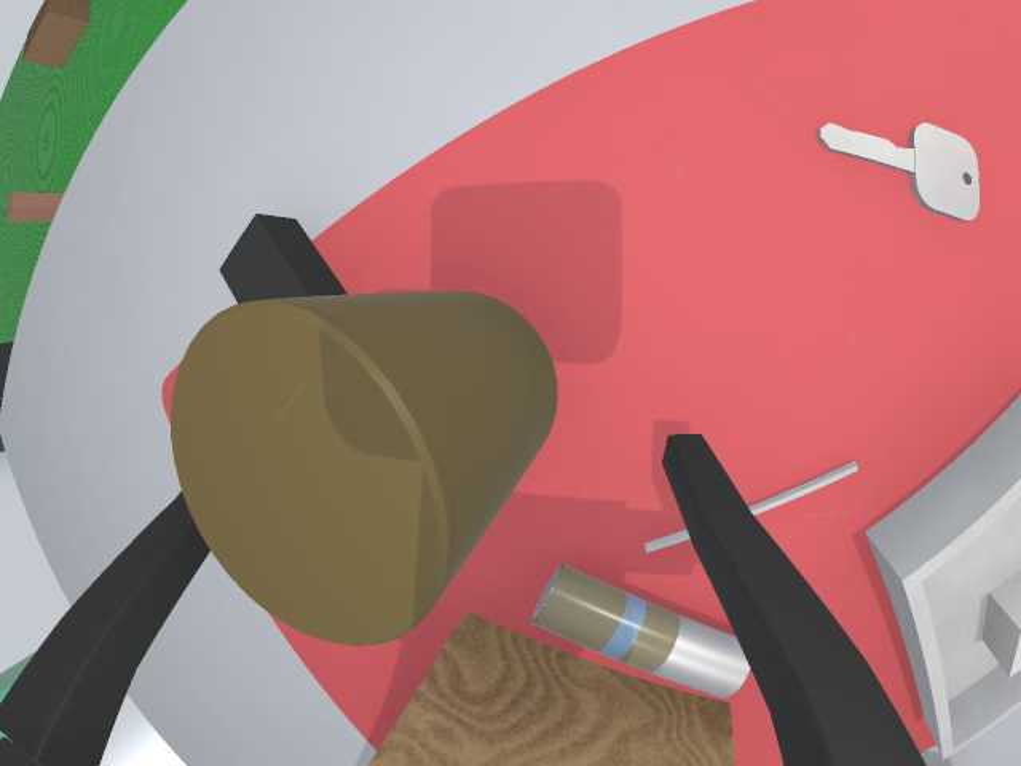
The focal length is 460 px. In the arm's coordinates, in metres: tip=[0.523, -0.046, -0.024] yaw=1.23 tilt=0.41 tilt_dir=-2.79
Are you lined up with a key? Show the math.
Key: pixel (926, 165)
Going straight down, the gripper lands at: (486, 423)
Gap right in the image: about 0.130 m
Gap up in the image: about 0.083 m
Image right, in the arm's axes = (cos(yaw), sin(yaw)) = (cos(1.23), sin(1.23)) = (0.334, 0.942)
Image up, in the arm's axes = (-sin(yaw), cos(yaw)) = (-0.942, 0.334)
Move = gap right * image right + gap up * image up = 0.130 * (0.334, 0.942) + 0.083 * (-0.942, 0.334) = (-0.035, 0.150) m
Target = tip + move = (0.523, -0.046) + (-0.035, 0.150) = (0.488, 0.104) m
Distance to move = sqrt((-0.035)^2 + 0.150^2) = 0.154 m
Lined up (within 0.02 m)? 0.154 >= 0.02, so no
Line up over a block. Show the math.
Block: pixel (276, 264)
Going straight down, the gripper lands at: (486, 423)
Gap right in the image: about -0.061 m
Gap up in the image: about 0.049 m
Image right, in the arm's axes = (cos(yaw), sin(yaw)) = (cos(1.23), sin(1.23)) = (0.334, 0.942)
Image up, in the arm's axes = (-sin(yaw), cos(yaw)) = (-0.942, 0.334)
Move = gap right * image right + gap up * image up = -0.061 * (0.334, 0.942) + 0.049 * (-0.942, 0.334) = (-0.067, -0.041) m
Target = tip + move = (0.523, -0.046) + (-0.067, -0.041) = (0.456, -0.087) m
Distance to move = sqrt((-0.067)^2 + (-0.041)^2) = 0.079 m
Lined up before moving (within 0.02 m)? 0.079 >= 0.02, so no
